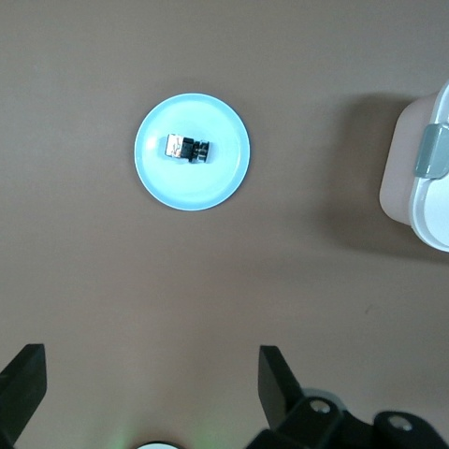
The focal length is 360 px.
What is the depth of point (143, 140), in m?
0.591
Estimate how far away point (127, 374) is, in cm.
67.0
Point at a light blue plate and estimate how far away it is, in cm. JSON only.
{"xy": [187, 186], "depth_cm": 60.7}
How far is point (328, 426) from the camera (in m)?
0.096
